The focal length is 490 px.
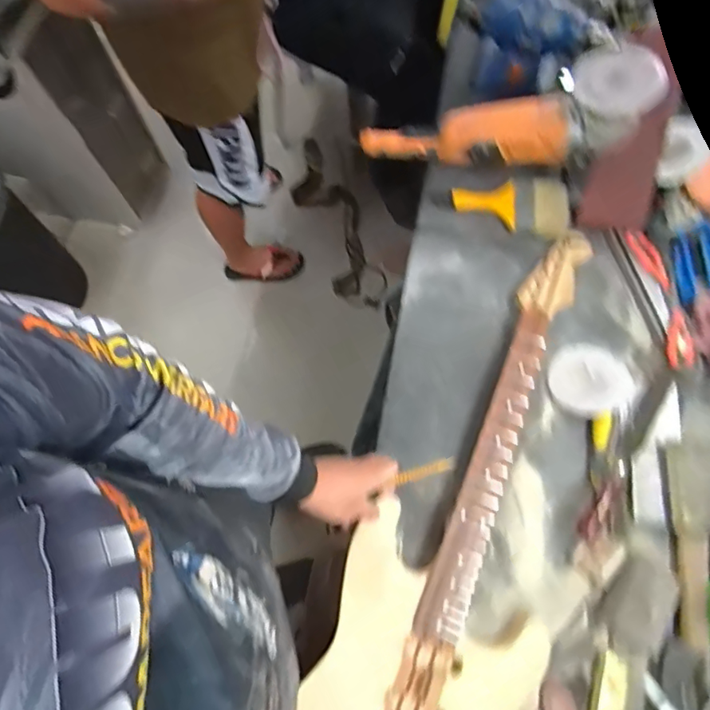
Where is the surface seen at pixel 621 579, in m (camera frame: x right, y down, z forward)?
(0.350, 0.294, 0.642)

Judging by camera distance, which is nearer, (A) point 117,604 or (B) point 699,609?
(A) point 117,604

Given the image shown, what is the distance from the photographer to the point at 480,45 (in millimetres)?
945

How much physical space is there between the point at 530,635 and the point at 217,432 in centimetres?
46.7

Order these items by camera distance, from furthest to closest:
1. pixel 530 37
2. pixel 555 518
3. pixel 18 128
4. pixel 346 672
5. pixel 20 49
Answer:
pixel 18 128, pixel 20 49, pixel 530 37, pixel 555 518, pixel 346 672

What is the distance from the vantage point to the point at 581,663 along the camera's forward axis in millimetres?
625

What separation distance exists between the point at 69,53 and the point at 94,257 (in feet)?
2.274

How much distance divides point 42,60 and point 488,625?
4.644 feet

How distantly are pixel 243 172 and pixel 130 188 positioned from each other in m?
0.799

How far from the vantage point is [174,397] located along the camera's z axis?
0.421m

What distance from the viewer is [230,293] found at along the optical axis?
1.643 metres

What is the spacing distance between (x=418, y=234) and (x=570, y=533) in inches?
19.95

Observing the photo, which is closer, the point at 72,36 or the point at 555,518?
the point at 555,518

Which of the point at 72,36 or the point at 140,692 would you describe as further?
the point at 72,36

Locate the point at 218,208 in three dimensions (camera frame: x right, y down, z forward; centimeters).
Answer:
(-42.1, -45.1, 150.8)

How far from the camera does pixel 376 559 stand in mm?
638

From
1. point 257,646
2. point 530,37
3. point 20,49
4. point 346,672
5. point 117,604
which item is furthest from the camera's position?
point 20,49

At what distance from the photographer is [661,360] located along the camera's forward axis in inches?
28.69

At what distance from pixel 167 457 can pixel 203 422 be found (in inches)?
1.74

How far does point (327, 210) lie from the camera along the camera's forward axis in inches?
68.45

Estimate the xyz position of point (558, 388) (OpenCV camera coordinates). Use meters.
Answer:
(0.308, 0.051, 0.738)

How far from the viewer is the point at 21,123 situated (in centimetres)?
129.5

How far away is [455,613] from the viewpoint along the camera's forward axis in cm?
61.5
